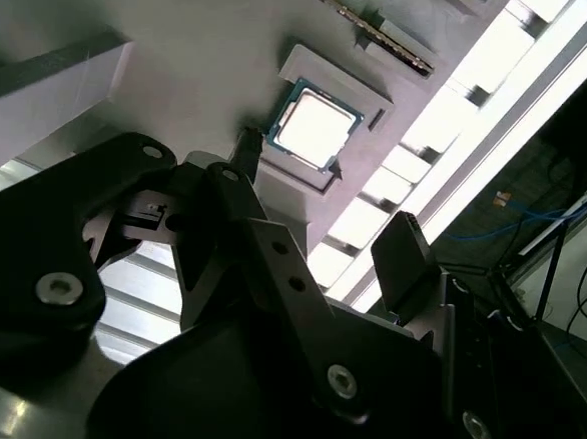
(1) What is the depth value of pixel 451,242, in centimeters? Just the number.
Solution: 129.8
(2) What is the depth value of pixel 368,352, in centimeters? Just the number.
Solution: 8.1
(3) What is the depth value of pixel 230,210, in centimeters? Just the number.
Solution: 9.7
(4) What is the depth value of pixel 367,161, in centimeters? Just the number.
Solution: 22.2
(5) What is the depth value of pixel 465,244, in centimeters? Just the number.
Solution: 130.1
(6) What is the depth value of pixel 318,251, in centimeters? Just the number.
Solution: 26.6
